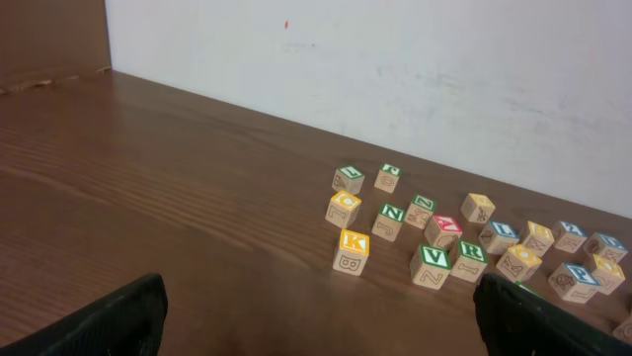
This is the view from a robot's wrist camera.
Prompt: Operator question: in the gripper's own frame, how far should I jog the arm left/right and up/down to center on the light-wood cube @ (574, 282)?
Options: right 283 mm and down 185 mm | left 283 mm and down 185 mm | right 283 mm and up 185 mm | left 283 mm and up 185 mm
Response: right 283 mm and down 185 mm

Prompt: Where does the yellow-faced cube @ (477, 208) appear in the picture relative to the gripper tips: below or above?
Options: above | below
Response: above

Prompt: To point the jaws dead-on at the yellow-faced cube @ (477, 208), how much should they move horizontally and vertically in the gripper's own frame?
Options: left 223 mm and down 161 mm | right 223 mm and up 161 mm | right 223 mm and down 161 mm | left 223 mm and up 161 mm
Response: right 223 mm and down 161 mm

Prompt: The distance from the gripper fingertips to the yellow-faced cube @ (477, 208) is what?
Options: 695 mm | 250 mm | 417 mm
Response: 417 mm

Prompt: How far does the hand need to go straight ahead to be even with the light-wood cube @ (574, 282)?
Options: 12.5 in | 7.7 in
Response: 7.7 in

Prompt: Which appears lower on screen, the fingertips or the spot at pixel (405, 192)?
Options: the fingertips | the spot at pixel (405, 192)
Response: the fingertips

